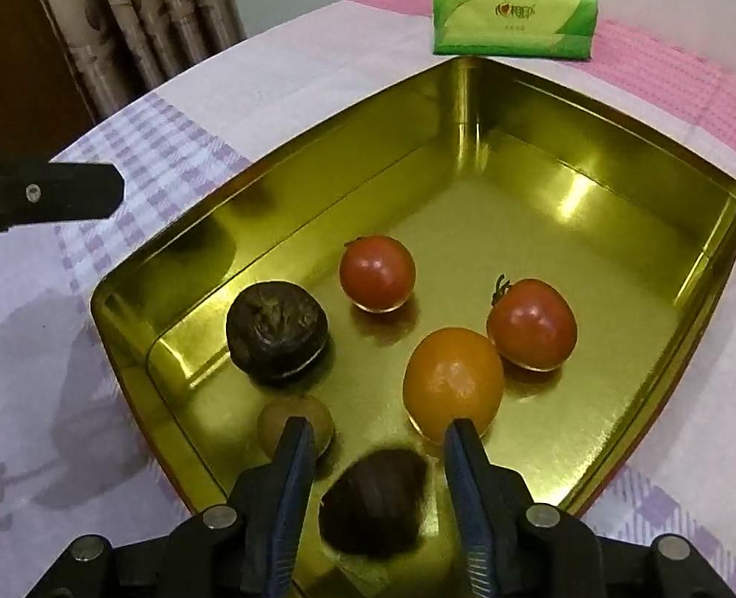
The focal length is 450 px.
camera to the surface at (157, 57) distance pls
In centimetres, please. 90.3 cm
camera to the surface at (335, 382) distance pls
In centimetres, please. 17.4 cm
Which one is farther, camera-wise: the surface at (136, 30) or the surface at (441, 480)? the surface at (136, 30)
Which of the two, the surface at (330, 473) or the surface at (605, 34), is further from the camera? the surface at (605, 34)
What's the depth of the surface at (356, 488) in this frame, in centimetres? 14.7 cm
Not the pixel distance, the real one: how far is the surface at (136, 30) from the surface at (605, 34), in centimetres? 96.8 cm
